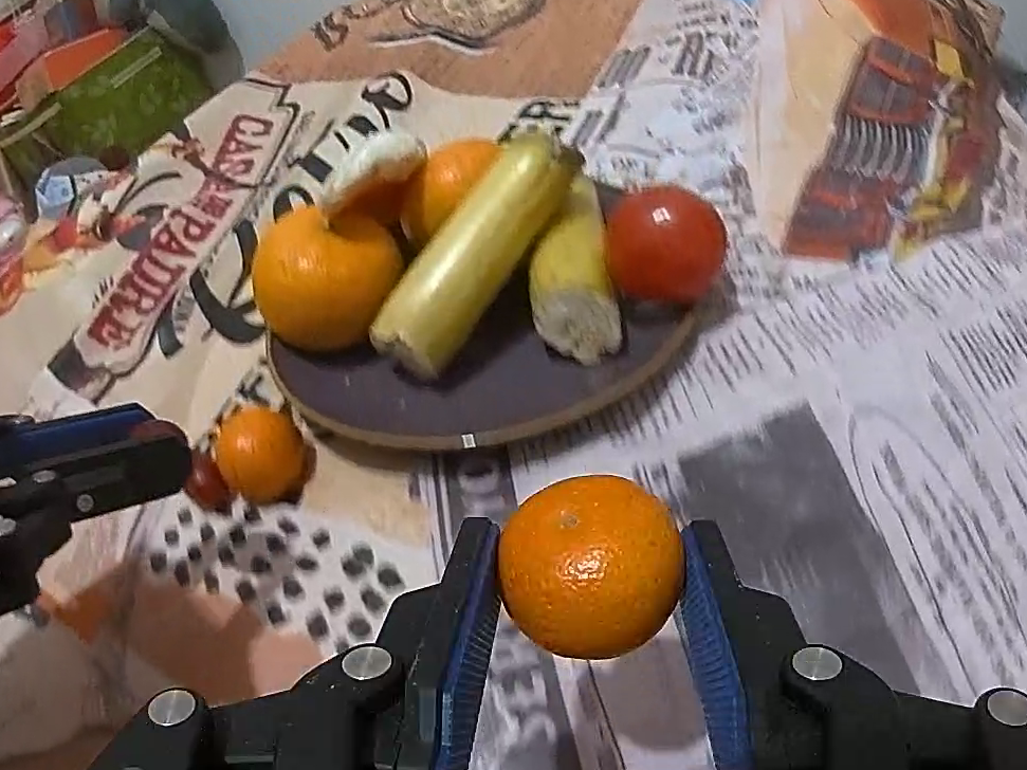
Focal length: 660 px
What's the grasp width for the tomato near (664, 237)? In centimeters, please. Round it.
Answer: Approximately 5 centimeters
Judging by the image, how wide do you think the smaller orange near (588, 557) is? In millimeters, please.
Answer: Approximately 31 millimeters
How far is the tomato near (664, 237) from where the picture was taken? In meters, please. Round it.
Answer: Approximately 0.24 meters
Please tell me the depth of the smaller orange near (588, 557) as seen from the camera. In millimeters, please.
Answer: Approximately 102 millimeters
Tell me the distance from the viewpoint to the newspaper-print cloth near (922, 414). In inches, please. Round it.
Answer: Approximately 9 inches
